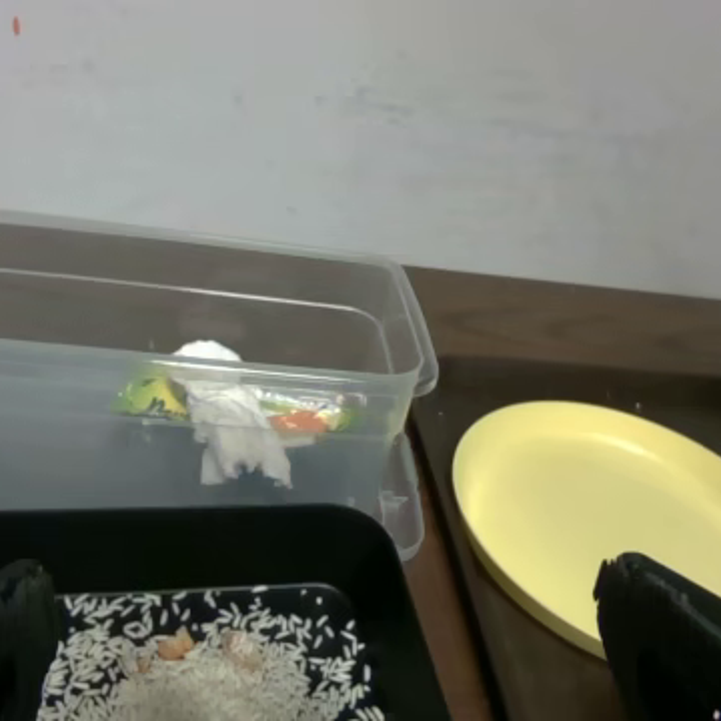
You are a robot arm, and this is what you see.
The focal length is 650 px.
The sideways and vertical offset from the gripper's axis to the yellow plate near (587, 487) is 5.9in to the right and 6.0in down.
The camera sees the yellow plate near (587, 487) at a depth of 14.5in.
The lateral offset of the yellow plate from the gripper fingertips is 5.9in to the right.
